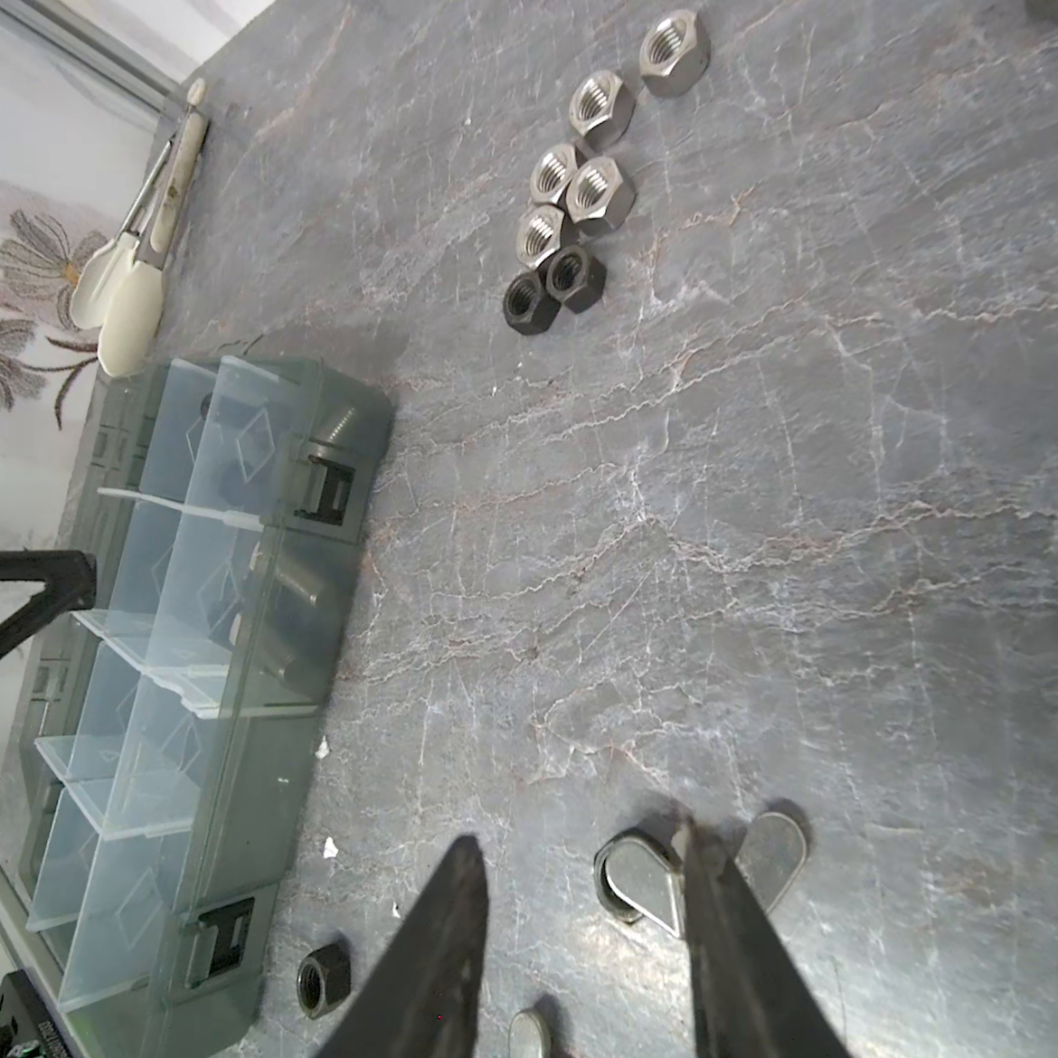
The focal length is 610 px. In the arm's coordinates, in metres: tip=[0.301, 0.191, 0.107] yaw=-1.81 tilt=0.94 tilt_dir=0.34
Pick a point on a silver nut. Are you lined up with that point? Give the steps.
Silver nut: at (603, 103)
Where the gripper would land if lowered vertically: (574, 870)
Error right in the picture ≈ -0.046 m (measured in the arm's xy plane; from this camera angle, the point appears right of the landing spot)
Error up in the picture ≈ 0.242 m
Picture right, in the arm's axes = (cos(yaw), sin(yaw)) = (cos(-1.81), sin(-1.81)) = (-0.237, -0.972)
Picture up, in the arm's axes = (-sin(yaw), cos(yaw)) = (0.972, -0.237)
Move = error right · picture right + error up · picture up = -0.046 · (-0.237, -0.972) + 0.242 · (0.972, -0.237) = (0.246, -0.013) m
Target = tip + move = (0.301, 0.191) + (0.246, -0.013) = (0.547, 0.178) m
Length of the move = √(0.246² + (-0.013)²) = 0.246 m
Lined up (within 0.02 m)? 0.246 ≥ 0.02, so no
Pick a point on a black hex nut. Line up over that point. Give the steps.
Black hex nut: at (573, 269)
Where the gripper would land if lowered vertically: (574, 870)
Error right in the picture ≈ -0.062 m
Error up in the picture ≈ 0.177 m
Picture right, in the arm's axes = (cos(yaw), sin(yaw)) = (cos(-1.81), sin(-1.81)) = (-0.237, -0.972)
Picture up, in the arm's axes = (-sin(yaw), cos(yaw)) = (0.972, -0.237)
Move = error right · picture right + error up · picture up = -0.062 · (-0.237, -0.972) + 0.177 · (0.972, -0.237) = (0.187, 0.018) m
Target = tip + move = (0.301, 0.191) + (0.187, 0.018) = (0.488, 0.209) m
Length of the move = √(0.187² + 0.018²) = 0.188 m
Lined up before moving (within 0.02 m)? 0.188 ≥ 0.02, so no
